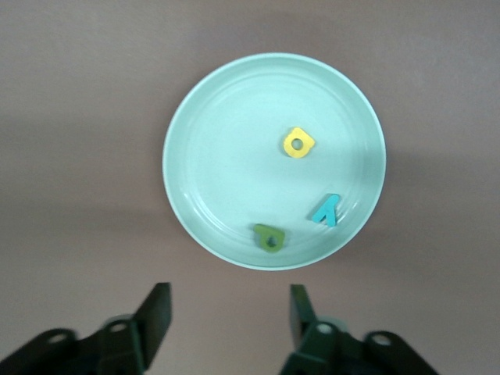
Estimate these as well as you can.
[INFO] planar end effector move to the blue plate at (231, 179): Left: 7 millimeters; up: 54 millimeters
[INFO] TCP approach offset of the blue plate: 135 millimeters
